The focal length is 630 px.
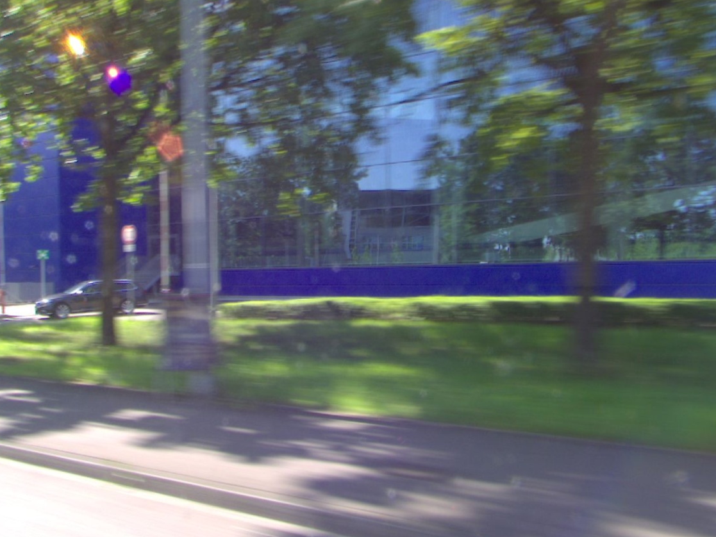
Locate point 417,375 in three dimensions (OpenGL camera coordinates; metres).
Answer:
(0.80, -1.43, -8.83)

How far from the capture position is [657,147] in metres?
12.5

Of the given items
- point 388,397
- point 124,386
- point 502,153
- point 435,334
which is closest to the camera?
point 388,397

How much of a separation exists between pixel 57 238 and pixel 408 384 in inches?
1277

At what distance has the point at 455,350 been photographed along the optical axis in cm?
1303

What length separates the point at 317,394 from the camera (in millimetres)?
7375

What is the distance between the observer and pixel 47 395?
755cm

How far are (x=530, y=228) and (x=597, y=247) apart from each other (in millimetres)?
38490

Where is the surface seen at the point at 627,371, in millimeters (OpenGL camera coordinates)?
(4334, -1625, -10804)

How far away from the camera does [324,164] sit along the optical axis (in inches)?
707

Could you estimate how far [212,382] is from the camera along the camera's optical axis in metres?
7.68

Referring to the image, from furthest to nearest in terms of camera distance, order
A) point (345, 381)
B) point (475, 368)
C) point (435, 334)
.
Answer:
point (435, 334)
point (475, 368)
point (345, 381)

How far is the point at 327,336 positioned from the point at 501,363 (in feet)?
16.9

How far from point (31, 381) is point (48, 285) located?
29.4 metres

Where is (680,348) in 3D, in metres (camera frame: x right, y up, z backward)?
(6.01, -1.47, -12.66)

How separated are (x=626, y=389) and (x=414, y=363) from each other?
4.15 m

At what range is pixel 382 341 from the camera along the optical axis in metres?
14.1

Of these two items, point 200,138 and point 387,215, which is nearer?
point 200,138

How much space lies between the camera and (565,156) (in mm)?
15952

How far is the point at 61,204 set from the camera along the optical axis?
114 feet

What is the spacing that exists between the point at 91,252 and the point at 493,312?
91.9 ft

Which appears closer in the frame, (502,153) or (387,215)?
(502,153)
